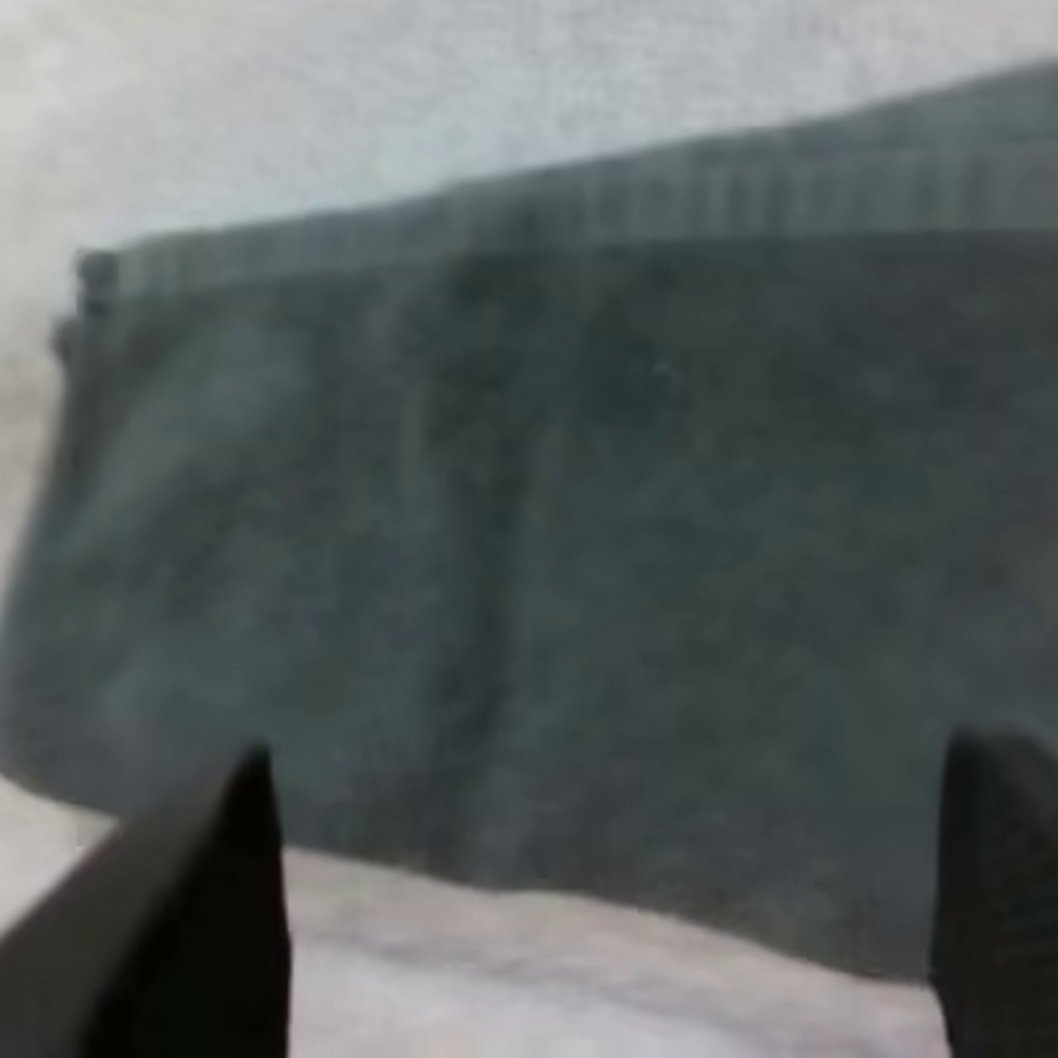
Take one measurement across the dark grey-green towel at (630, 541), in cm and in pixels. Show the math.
Actual size ≈ 15.1 cm
Edge pixels: (580, 890), (689, 144)
Size in pixels = √((689 − 580)² + (890 − 144)²) = 754 px
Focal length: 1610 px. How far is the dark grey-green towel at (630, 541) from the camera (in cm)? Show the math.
Depth = focal length × actual size ÷ size in pixels = 1610 × 15.1 ÷ 754 = 32.2 cm
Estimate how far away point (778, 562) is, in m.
0.299
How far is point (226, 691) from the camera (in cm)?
38.9
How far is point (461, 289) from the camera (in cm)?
35.2
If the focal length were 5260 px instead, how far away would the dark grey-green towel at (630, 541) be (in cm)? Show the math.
Depth = focal length × actual size ÷ size in pixels = 5260 × 15.1 ÷ 754 = 105.3 cm
